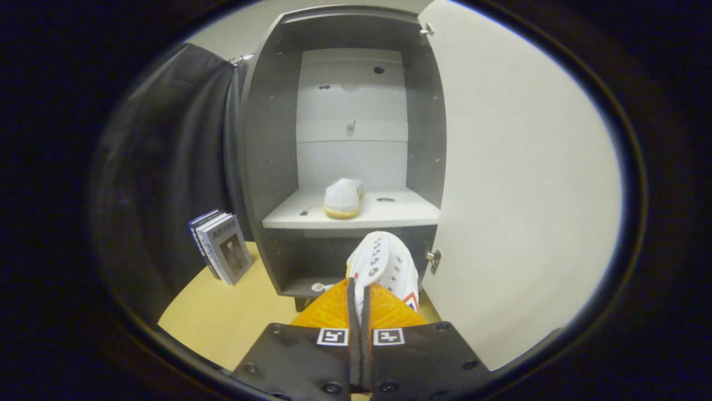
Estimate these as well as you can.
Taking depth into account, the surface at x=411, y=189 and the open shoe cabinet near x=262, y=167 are 39 cm apart.
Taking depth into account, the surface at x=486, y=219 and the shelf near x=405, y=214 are 15 cm apart.
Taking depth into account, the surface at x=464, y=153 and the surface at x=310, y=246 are 49 cm apart.
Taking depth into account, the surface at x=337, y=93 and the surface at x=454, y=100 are 38 cm apart.
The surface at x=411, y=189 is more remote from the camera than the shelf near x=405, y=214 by 19 cm.
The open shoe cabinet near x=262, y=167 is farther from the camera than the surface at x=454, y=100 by 7 cm.
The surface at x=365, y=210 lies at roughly 34 cm from the camera.
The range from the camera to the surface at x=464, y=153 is 23 cm.
